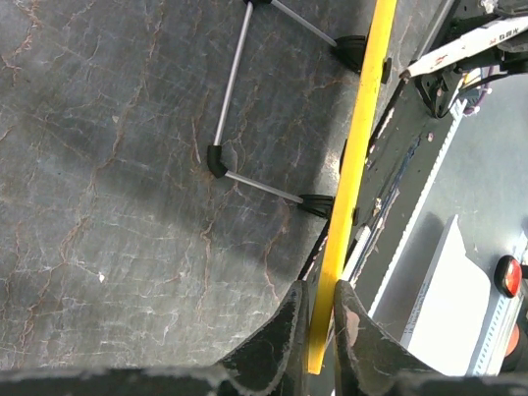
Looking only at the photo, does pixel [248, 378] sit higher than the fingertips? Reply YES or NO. NO
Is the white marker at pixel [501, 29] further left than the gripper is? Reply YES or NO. NO
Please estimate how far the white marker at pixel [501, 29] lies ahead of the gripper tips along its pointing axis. ~0.114 m
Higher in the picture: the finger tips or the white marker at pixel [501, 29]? the white marker at pixel [501, 29]
